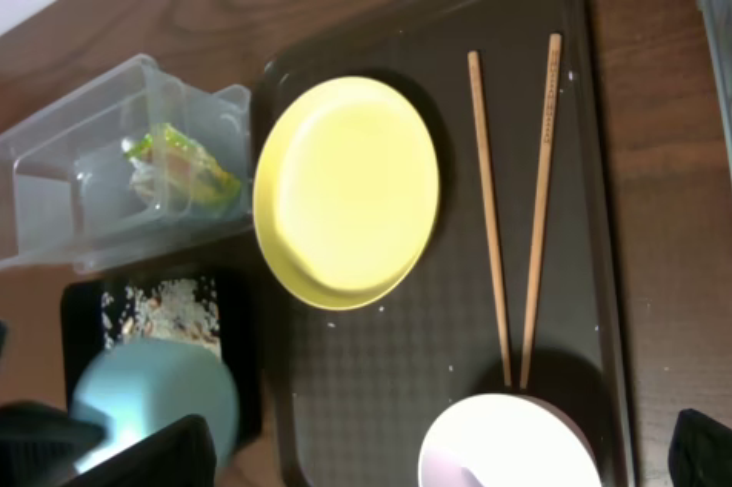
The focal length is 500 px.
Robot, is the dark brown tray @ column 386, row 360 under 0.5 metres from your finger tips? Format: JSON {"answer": true}
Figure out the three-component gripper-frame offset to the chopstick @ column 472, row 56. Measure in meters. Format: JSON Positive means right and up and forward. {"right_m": 0.027, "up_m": 0.065, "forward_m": 0.318}
